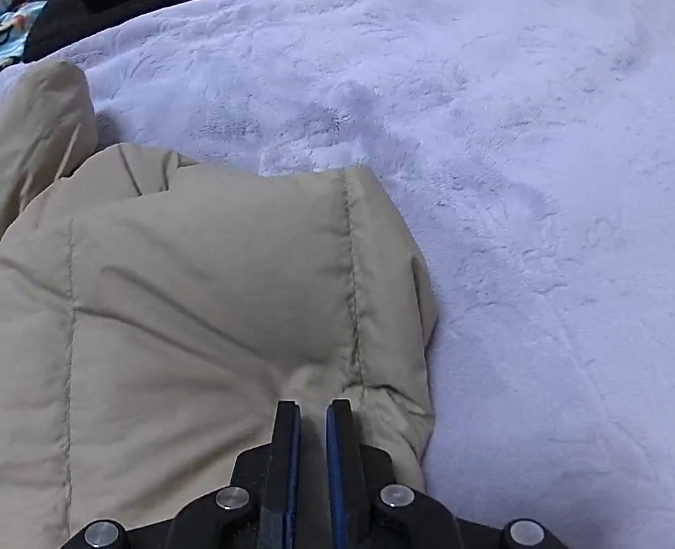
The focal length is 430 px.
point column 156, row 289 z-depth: 0.117 meters
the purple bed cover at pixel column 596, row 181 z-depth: 0.173 meters
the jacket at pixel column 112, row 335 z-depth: 0.112 meters
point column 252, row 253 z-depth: 0.119 meters
